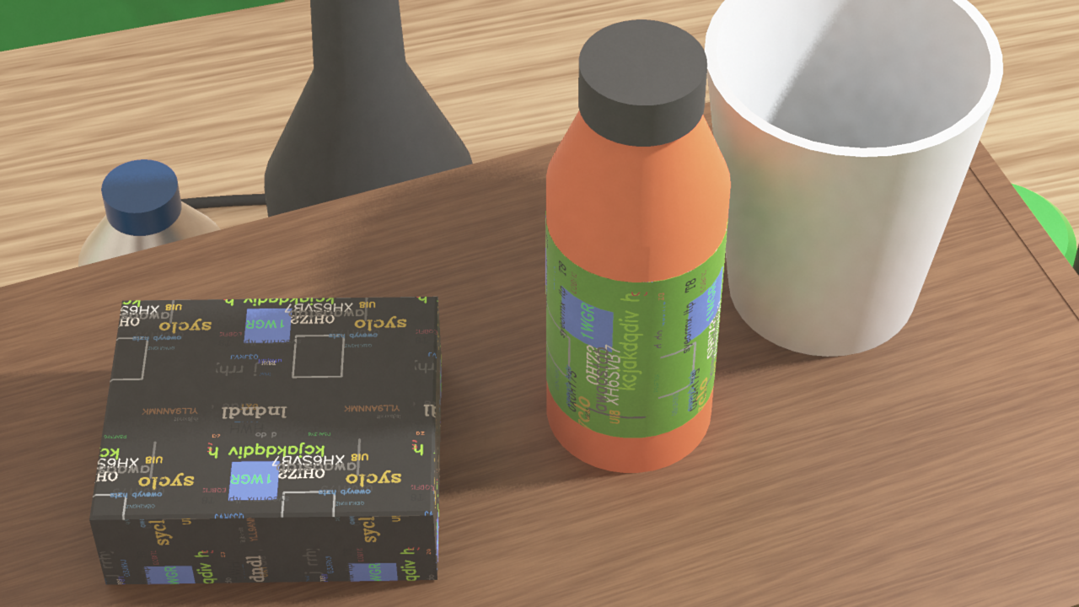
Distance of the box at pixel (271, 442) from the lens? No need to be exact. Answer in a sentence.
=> It's about 57 centimeters away.
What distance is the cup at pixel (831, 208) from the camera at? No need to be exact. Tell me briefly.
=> Around 57 centimeters.
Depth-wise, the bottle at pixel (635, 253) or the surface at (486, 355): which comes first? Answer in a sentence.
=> The bottle at pixel (635, 253) is closer to the camera.
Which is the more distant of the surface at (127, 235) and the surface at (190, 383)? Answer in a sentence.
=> That's the surface at (127, 235).
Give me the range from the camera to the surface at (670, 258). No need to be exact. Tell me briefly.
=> Close to 54 centimeters.
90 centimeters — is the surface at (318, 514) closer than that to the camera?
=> yes
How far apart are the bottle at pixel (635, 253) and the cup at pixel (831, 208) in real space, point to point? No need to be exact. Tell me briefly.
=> Roughly 6 centimeters.
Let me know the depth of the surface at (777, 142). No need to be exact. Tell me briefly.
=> Roughly 56 centimeters.
